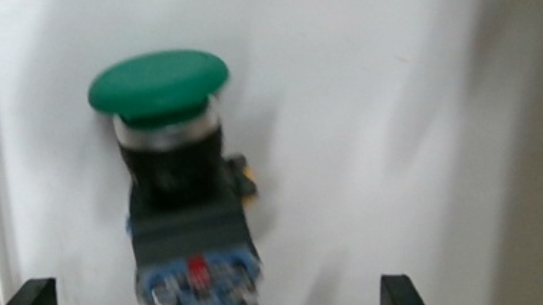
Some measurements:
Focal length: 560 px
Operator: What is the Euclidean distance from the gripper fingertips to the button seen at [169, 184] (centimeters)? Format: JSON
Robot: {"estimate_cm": 3.6}
